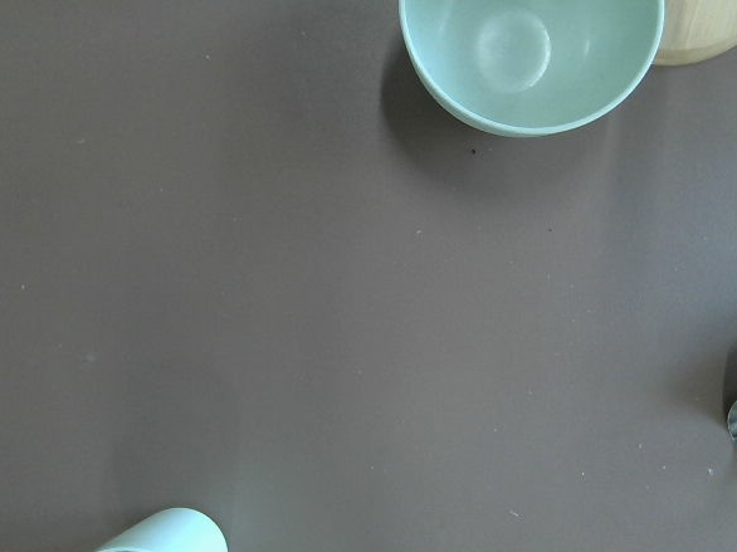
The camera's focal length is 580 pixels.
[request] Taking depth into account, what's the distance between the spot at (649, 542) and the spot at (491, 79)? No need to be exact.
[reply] Straight line: 29 cm.
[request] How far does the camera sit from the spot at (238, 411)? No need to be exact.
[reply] It's about 34 cm away.
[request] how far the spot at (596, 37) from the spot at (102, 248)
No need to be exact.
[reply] approx 31 cm
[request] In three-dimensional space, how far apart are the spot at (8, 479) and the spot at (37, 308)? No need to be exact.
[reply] Roughly 10 cm.
